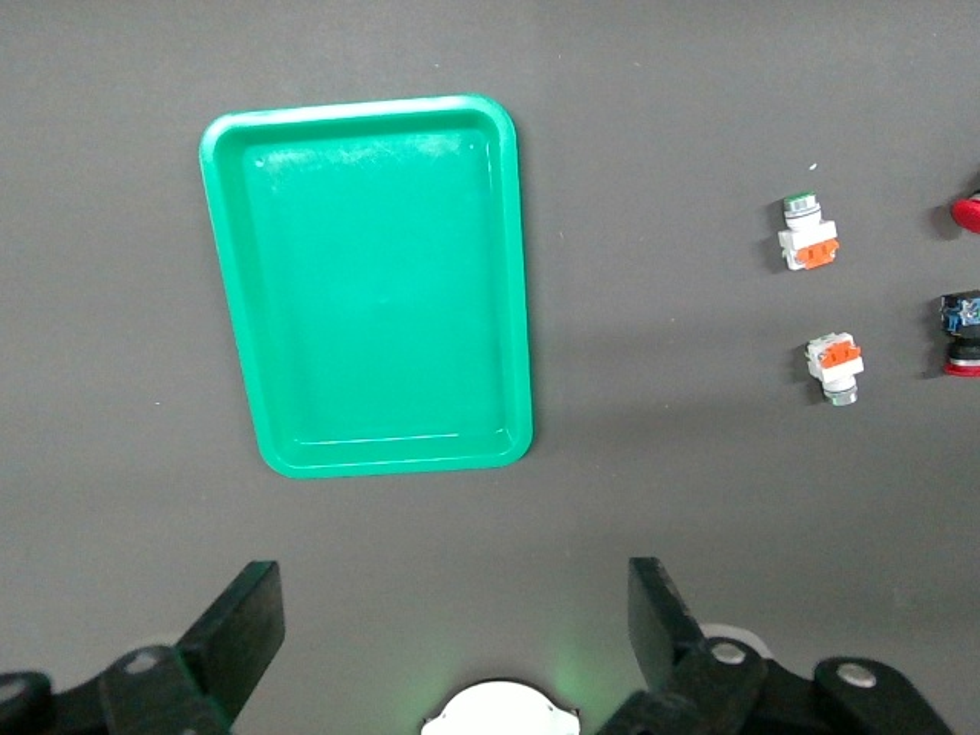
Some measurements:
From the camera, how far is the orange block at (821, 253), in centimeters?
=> 51.1
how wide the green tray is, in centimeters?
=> 26.4
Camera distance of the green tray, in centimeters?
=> 53.2
